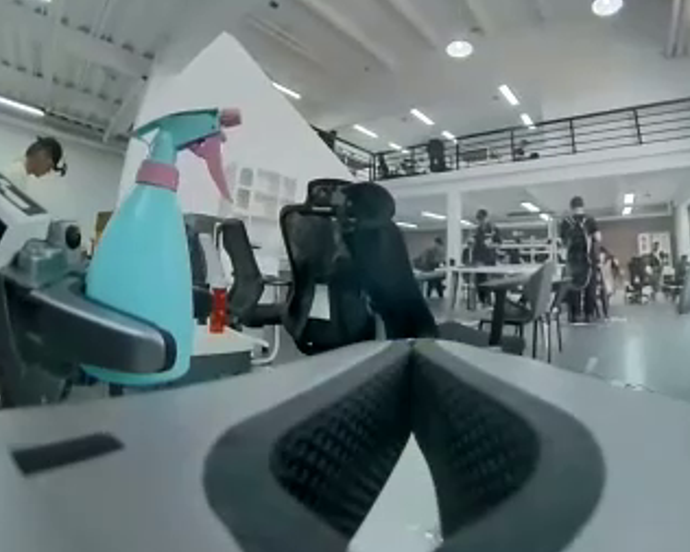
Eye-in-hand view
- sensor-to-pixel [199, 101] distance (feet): 10.8
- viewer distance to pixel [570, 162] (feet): 15.5
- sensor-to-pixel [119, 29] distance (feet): 7.6
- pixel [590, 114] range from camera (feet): 14.5
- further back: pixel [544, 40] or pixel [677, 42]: pixel [544, 40]
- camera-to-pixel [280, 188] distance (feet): 15.2
